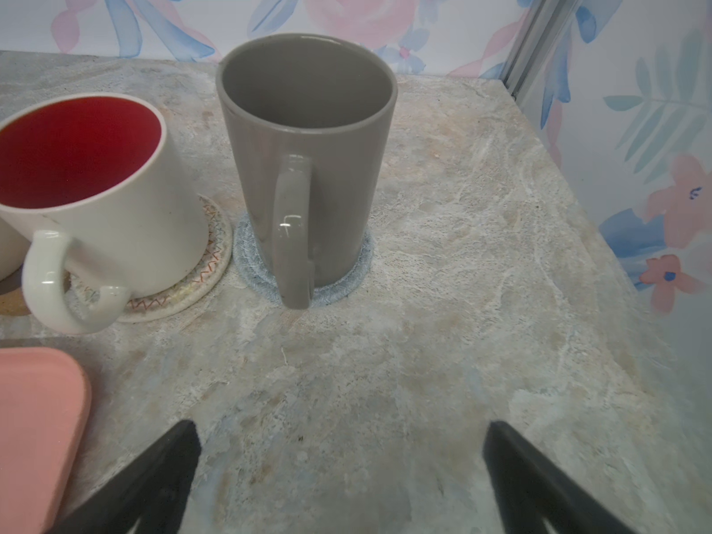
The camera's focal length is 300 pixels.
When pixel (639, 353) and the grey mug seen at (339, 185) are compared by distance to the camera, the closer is the grey mug seen at (339, 185).
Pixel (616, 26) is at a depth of 317 mm.
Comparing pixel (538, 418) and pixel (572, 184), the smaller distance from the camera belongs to pixel (538, 418).
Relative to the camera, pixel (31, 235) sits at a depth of 131 mm.
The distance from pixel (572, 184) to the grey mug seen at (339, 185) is 367 mm.
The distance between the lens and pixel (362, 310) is 215 mm.
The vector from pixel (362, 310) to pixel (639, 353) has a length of 202 mm.
